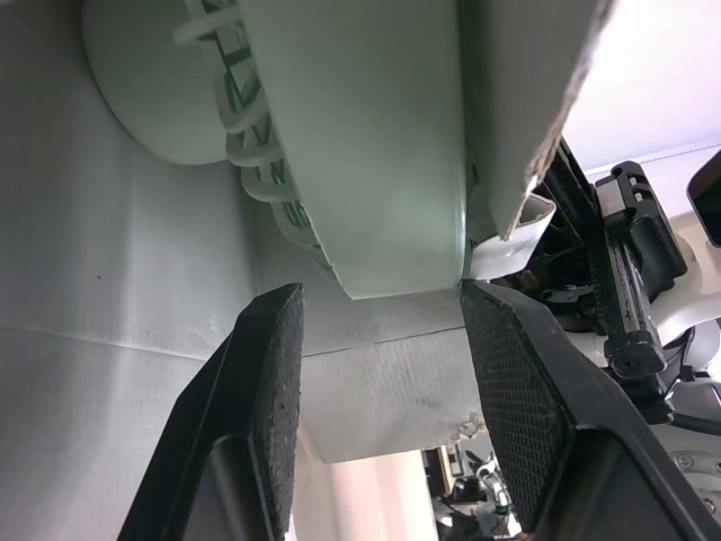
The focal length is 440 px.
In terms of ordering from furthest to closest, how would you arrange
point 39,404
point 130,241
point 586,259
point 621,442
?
1. point 586,259
2. point 130,241
3. point 39,404
4. point 621,442

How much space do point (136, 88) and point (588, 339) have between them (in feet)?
0.521

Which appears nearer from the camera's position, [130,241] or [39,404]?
[39,404]

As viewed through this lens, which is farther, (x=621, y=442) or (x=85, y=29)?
(x=85, y=29)

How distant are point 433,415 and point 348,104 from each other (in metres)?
0.142

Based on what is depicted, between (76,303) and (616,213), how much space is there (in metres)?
0.152

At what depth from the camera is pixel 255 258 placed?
0.176m

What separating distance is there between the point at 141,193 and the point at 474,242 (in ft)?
0.274

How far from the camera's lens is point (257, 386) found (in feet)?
0.211

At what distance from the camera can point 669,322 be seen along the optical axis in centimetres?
14.6

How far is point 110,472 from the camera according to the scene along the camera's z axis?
8.8 centimetres

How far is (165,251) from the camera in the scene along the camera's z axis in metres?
0.118

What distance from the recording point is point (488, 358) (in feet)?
0.270

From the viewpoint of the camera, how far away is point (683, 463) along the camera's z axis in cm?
17.7

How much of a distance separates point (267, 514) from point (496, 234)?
0.060 meters

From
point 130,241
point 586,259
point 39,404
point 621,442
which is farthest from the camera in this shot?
point 586,259

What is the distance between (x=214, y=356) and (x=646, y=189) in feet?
0.473

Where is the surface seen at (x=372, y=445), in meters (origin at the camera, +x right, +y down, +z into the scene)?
(0.005, 0.073, 0.188)

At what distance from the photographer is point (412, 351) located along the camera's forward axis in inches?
6.10

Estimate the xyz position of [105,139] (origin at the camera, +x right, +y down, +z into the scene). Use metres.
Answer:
(-0.060, -0.032, 0.103)

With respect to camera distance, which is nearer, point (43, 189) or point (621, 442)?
point (621, 442)

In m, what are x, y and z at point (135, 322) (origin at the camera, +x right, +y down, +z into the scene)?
(-0.053, 0.012, 0.103)

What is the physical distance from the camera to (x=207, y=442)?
59mm
